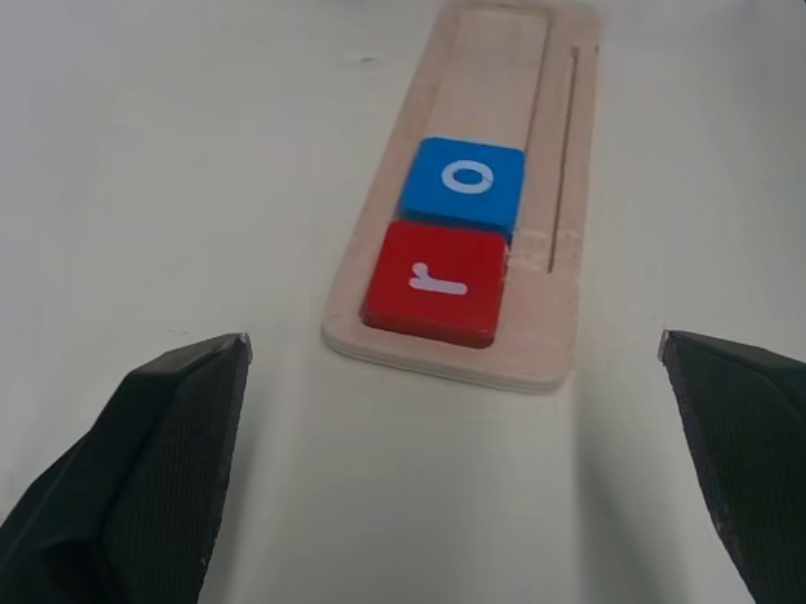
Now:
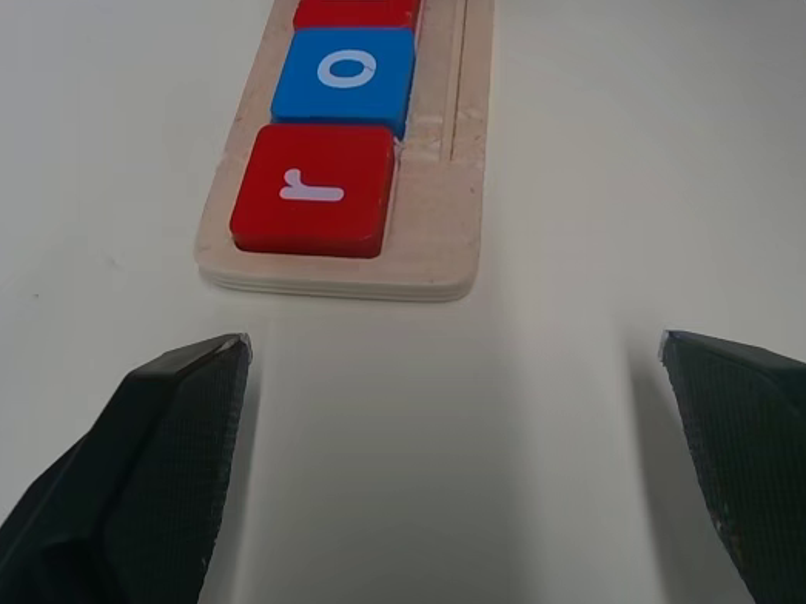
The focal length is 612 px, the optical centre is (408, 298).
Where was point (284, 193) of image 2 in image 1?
[413, 283]
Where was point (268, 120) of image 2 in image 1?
[397, 213]
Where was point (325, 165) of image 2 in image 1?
[449, 261]
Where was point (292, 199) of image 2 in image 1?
[420, 289]
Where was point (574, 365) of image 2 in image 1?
[649, 467]
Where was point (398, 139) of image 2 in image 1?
[507, 247]
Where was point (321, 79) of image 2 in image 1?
[445, 182]
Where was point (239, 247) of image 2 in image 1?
[365, 322]
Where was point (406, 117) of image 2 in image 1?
[514, 229]
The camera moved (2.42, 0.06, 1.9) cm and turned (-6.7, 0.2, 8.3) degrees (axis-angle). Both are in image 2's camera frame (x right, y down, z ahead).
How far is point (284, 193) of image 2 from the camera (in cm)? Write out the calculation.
Same point in image 1: (413, 283)
Lens distortion: small
Without the rotation = (413, 283) rotated by (6.7, -0.2, -8.3) degrees = (403, 211)
Disparity in x = 403 - 284 = 119 px
Pixels from centre = 403 - 408 = -5 px
Depth = (focal length * move right - pixels from centre * move ahead) / disparity = (612 * 2.42 - (-5) * 1.9) / 119 = (1481.04 - (-9.5)) / 119 = 1490.54 / 119 = 12.5 cm
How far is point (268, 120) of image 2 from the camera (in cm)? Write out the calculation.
Same point in image 1: (397, 213)
Lens distortion: small
Without the rotation = (397, 213) rotated by (6.7, -0.2, -8.3) degrees = (377, 141)
Disparity in x = 377 - 268 = 109 px
Pixels from centre = 377 - 408 = -31 px
Depth = (focal length * move right - pixels from centre * move ahead) / disparity = (612 * 2.42 - (-31) * 1.9) / 109 = (1481.04 - (-58.9)) / 109 = 1539.94 / 109 = 14.1 cm
